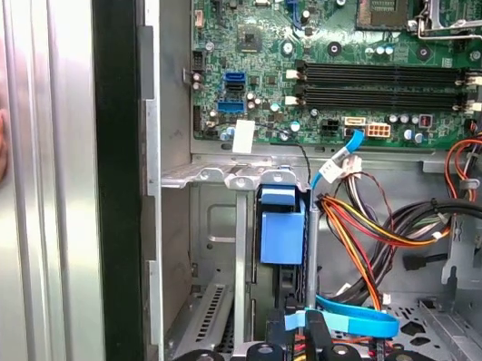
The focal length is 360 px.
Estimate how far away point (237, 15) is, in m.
0.298
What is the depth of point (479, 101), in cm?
30.8
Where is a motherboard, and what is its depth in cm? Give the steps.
Location: (312, 52)
Edge pixels: (192, 51), (481, 58)
Size in the image = sqrt((481 - 192)^2 + (58 - 51)^2) = 289 px
True size: about 24.2 cm
Depth = focal length * true size / size in the image = 360 * 24.2 / 289 = 30.1 cm
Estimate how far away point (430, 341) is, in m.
0.283
